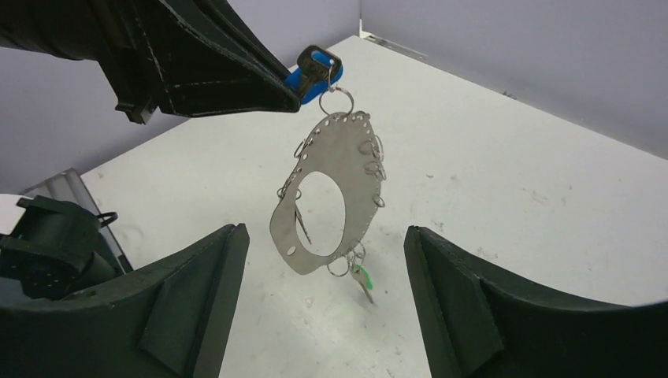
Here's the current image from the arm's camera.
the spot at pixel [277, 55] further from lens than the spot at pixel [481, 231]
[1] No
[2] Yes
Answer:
2
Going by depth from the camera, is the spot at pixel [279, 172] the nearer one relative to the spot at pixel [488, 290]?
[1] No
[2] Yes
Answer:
1
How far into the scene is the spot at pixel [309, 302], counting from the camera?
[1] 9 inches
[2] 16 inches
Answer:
2
